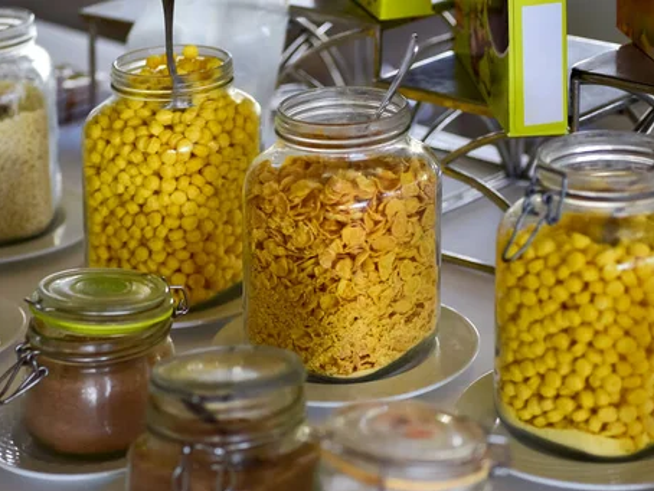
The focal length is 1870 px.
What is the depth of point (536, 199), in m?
1.280
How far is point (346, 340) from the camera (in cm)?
139.1
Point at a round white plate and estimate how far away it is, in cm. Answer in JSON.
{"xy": [402, 382], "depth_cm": 141.0}
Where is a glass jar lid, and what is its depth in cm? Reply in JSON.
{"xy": [406, 447], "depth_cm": 110.0}
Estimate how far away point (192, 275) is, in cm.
153.5
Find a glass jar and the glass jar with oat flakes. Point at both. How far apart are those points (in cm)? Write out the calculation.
Glass jar: at (605, 300), depth ≈ 124.5 cm
Glass jar with oat flakes: at (343, 235), depth ≈ 135.6 cm
Gap across the image ≈ 18.0 cm
Depth gap = 135.6 − 124.5 = 11.1 cm
Distance = √(gap across the image² + depth gap²) = √(18.0² + 11.1²) = 21.1 cm
